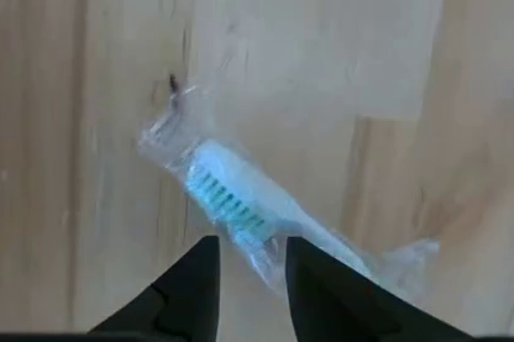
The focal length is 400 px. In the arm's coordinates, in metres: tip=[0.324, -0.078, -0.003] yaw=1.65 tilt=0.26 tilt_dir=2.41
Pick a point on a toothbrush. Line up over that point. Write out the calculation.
Toothbrush: at (227, 195)
Going straight down, the gripper lands at: (248, 246)
Offset right in the image ≈ -0.007 m
Offset up in the image ≈ 0.015 m
Image right, in the arm's axes = (cos(yaw), sin(yaw)) = (cos(1.65), sin(1.65)) = (-0.079, 0.997)
Image up, in the arm's axes = (-sin(yaw), cos(yaw)) = (-0.997, -0.079)
Move = offset right × image right + offset up × image up = -0.007 × (-0.079, 0.997) + 0.015 × (-0.997, -0.079) = (-0.014, -0.008) m
Target = tip + move = (0.324, -0.078) + (-0.014, -0.008) = (0.310, -0.086) m
Distance to move = √((-0.014)² + (-0.008)²) = 0.016 m
Lined up before moving (within 0.02 m)? 0.016 < 0.02, so yes
